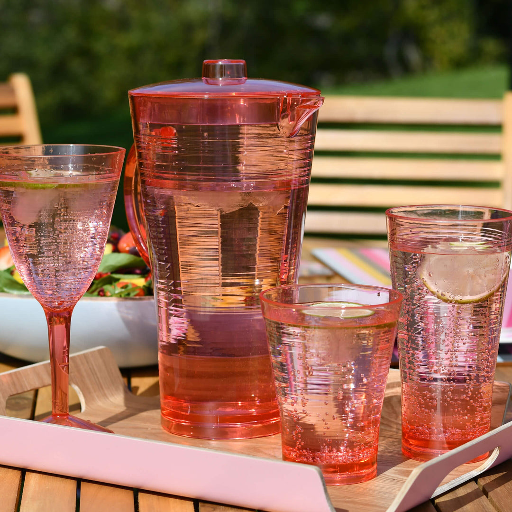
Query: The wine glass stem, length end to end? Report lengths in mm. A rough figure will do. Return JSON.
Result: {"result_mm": 73}
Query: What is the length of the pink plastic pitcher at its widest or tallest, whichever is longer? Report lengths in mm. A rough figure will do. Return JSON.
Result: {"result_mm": 257}
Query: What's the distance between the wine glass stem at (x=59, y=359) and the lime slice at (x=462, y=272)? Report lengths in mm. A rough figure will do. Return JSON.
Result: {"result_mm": 287}
